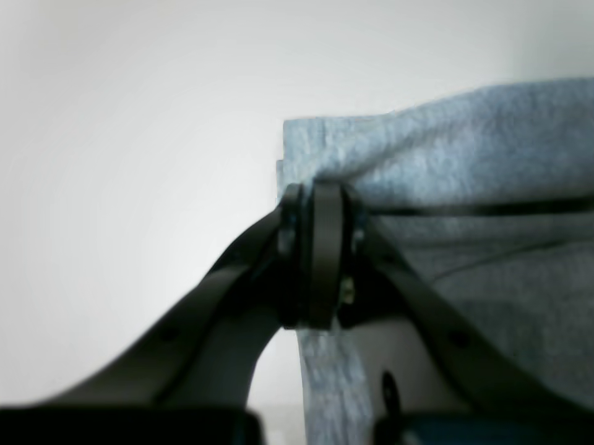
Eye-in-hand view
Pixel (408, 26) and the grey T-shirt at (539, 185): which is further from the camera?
pixel (408, 26)
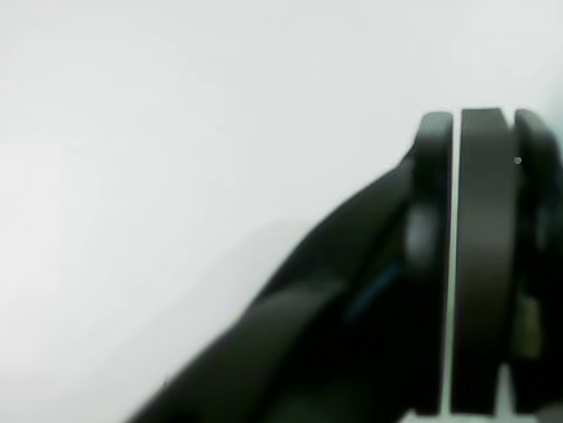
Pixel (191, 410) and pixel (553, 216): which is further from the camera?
pixel (553, 216)
